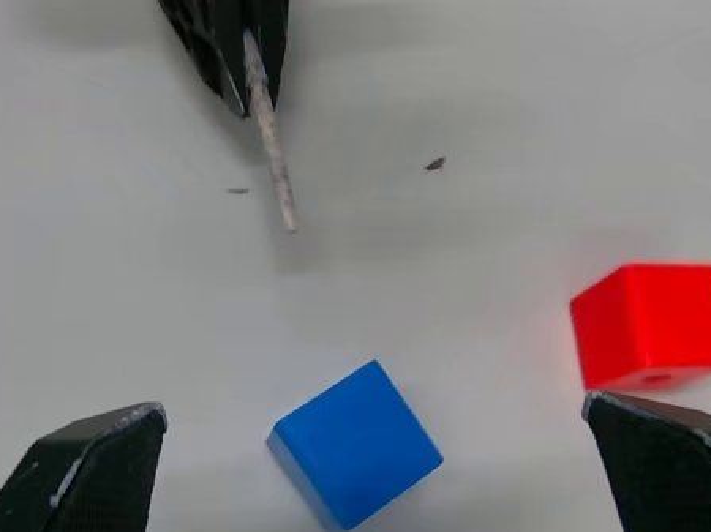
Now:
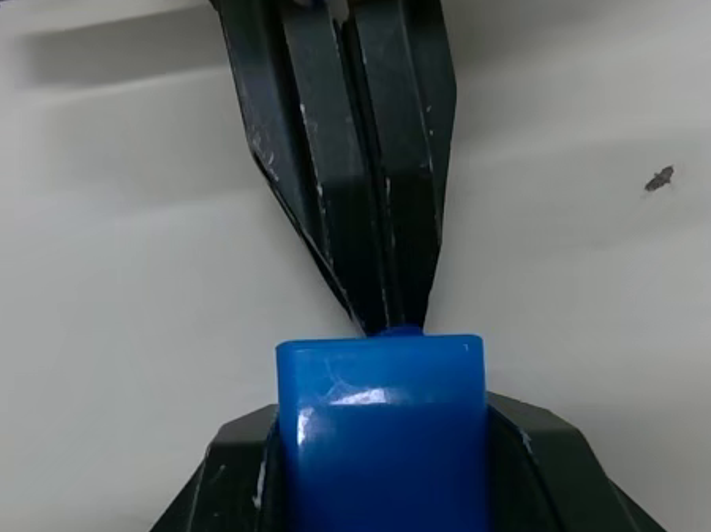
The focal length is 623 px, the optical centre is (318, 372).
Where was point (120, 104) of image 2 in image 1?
[86, 68]
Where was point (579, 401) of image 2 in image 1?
[370, 291]
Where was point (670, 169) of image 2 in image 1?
[443, 160]
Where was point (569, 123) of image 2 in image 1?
[387, 124]
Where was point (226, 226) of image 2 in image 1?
[153, 157]
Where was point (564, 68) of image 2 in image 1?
[389, 89]
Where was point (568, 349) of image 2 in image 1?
[367, 260]
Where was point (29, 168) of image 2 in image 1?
[15, 100]
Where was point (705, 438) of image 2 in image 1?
[445, 322]
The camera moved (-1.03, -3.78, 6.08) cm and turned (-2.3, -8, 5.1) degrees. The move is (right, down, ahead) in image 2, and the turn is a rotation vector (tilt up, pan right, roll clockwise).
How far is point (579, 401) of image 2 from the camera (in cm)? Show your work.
In image 1: (370, 291)
Lens distortion: small
With the camera's turn undone = (370, 291) rotated by (2.3, 8, -5.1) degrees = (451, 255)
Disparity in y = 255 - 401 = -146 px
Pixels from centre = 255 - 372 = -117 px
Depth = (focal length * move down - pixels from centre * move ahead) / disparity = (623 * (-3.78) - (-117) * 6.08) / (-146) = (-2354.94 - (-711.36)) / (-146) = -1643.58 / (-146) = 11.3 cm
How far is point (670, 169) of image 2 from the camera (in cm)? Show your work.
In image 1: (443, 160)
Lens distortion: small
With the camera's turn undone = (443, 160) rotated by (2.3, 8, -5.1) degrees = (517, 108)
Disparity in x = 517 - 670 = -153 px
Pixels from centre = 517 - 318 = 199 px
Depth = (focal length * move right - pixels from centre * move ahead) / disparity = (623 * (-1.03) - 199 * 6.08) / (-153) = (-641.69 - 1209.92) / (-153) = -1851.61 / (-153) = 12.1 cm
